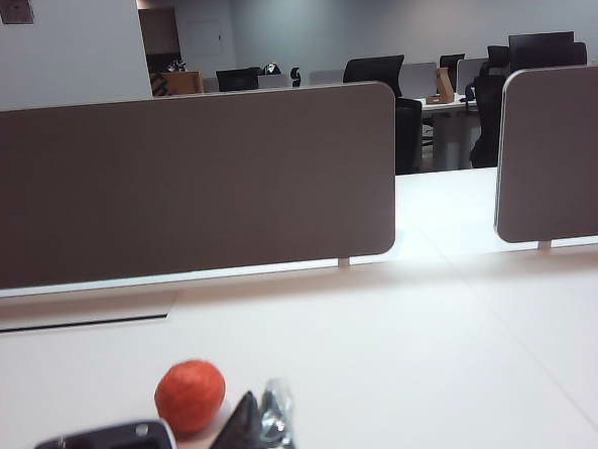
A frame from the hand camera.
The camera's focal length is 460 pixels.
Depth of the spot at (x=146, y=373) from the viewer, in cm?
63.0
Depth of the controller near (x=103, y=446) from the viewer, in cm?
44.2
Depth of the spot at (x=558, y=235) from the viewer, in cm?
90.9
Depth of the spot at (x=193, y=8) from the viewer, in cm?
493.7
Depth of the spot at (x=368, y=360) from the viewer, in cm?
62.1
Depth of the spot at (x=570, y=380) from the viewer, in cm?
55.4
